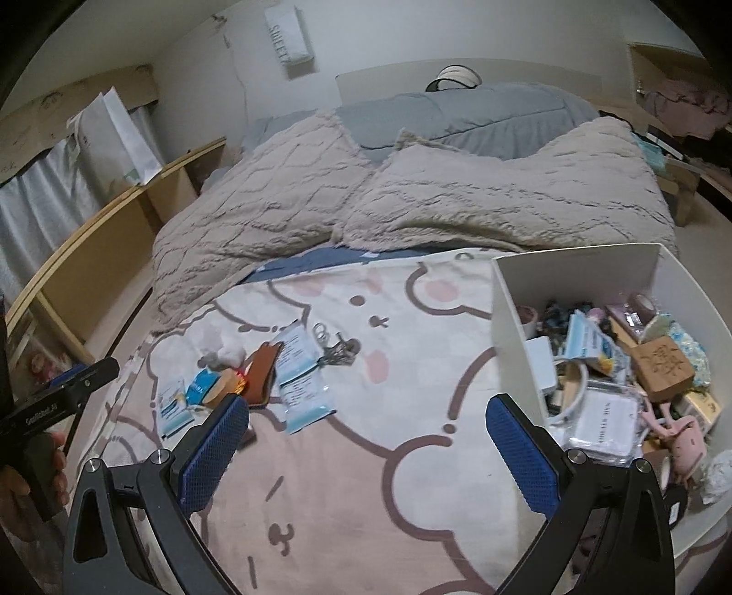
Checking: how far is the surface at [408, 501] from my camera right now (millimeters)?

218 mm, roughly.

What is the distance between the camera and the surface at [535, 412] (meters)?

Close to 0.159 m.

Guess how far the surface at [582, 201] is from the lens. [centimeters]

It's 33.2 cm away.

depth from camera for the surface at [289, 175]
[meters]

Around 0.618 m.

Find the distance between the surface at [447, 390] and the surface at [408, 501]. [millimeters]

Around 127 mm, point to point.

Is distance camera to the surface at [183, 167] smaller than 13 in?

Nope

